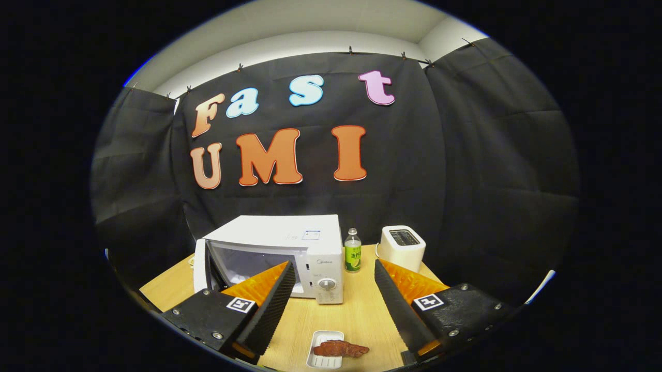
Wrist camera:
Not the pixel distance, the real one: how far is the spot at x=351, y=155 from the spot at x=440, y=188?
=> ~22.9 inches
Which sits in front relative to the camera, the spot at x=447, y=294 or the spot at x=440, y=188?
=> The spot at x=447, y=294
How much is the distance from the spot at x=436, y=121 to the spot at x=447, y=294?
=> ~42.4 inches
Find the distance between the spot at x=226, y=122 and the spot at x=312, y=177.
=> ~27.1 inches
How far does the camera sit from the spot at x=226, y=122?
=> ~31.0 inches
